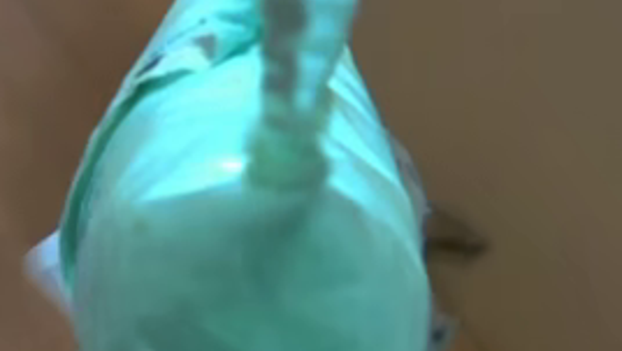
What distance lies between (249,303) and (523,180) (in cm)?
32.7

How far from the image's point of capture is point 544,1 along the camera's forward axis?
30.4 centimetres

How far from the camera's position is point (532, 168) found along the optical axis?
35.9cm

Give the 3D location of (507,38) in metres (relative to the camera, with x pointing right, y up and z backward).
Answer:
(0.080, 0.057, -0.325)

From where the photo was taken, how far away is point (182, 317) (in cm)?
5.8

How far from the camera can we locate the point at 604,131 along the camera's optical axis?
322mm

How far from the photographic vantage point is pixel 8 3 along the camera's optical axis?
35.2 cm

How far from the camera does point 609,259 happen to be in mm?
364

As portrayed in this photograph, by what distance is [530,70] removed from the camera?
0.33m

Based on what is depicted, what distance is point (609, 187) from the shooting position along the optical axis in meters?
0.34

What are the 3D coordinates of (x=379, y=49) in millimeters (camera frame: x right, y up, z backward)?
(32, 61, -375)

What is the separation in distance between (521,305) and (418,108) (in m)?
0.13

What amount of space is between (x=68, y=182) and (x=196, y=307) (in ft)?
1.02

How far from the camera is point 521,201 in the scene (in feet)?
1.24

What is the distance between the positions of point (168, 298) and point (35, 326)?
299 millimetres

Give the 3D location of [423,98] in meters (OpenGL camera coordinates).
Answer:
(0.053, 0.037, -0.376)
